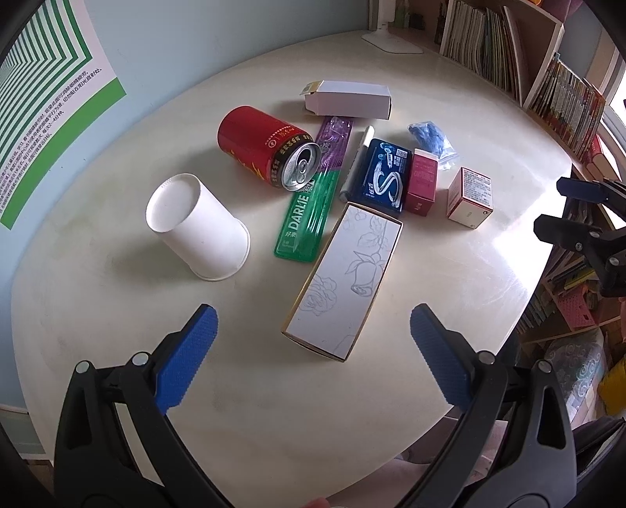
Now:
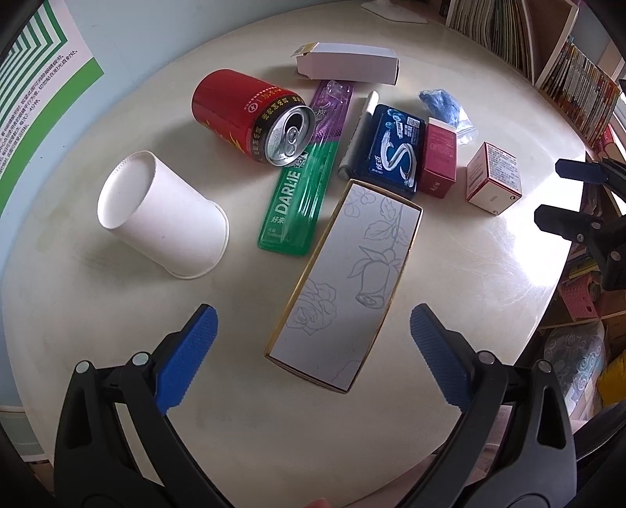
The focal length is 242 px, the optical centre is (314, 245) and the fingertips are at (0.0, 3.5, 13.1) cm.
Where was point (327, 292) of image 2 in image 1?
[330, 284]
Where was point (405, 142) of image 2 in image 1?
[393, 171]
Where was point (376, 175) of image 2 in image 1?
[369, 198]
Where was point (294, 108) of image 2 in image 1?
[304, 145]
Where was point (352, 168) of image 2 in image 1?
[350, 193]
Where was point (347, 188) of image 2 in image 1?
[345, 209]
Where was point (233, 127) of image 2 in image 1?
[255, 158]
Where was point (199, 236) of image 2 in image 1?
[228, 245]
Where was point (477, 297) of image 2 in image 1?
[456, 297]
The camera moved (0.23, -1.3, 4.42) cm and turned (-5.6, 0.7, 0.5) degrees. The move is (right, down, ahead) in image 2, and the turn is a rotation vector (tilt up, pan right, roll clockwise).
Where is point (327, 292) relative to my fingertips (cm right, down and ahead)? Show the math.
Same point in image 1: (330, 284)
Lens distortion: small
Without the rotation = (330, 284) rotated by (5.6, -0.7, -0.5) degrees = (327, 260)
Parallax in y = 260 − 292 = -32 px
Pixels from centre = 260 − 245 = 15 px
Depth = (focal length × move down − pixels from centre × move ahead) ÷ parallax = (242 × (-1.3) − 15 × 4.42) ÷ (-32) = (-314.6 − 66.3) ÷ (-32) = -380.9 ÷ (-32) = 11.9 cm
Right of the camera = (x − centre x) × depth ÷ focal length = (327 − 314) × 11.9 ÷ 242 = 0.6 cm
Down from the camera = (y − centre y) × depth ÷ focal length = (292 − 245) × 11.9 ÷ 242 = 2.3 cm
Offset = (right, down, depth) − fingertips = (0.6, 2.3, 11.9) − (0.0, 3.5, 13.1) = (0.6, -1.2, -1.2) cm
Would closing now pinch that exact spot? maybe
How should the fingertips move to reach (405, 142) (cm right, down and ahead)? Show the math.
Same point in image 1: (393, 171)
Lens distortion: too large to triangulate
Depth ≈ 18.0 cm
Right of the camera ≈ 7.6 cm
Down from the camera ≈ -8.6 cm
Offset = (right, down, depth) − fingertips = (7.6, -8.6, 18.0) − (0.0, 3.5, 13.1) = (7.6, -12.1, 4.9) cm
Would closing now pinch that exact spot? no
